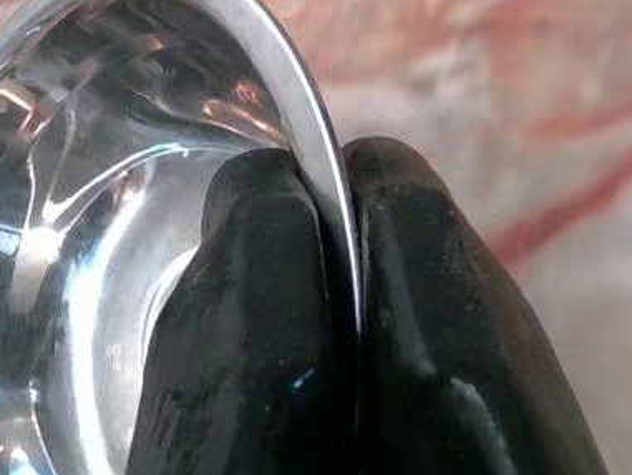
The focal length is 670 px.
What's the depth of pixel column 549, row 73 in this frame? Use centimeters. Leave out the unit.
22.2
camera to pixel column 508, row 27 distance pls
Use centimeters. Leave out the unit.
24.2
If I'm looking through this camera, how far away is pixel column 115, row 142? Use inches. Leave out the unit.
6.3
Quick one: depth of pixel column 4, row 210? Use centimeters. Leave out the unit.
16.9
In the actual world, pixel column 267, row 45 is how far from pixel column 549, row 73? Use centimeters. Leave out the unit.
16.2
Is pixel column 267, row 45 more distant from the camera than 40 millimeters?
yes
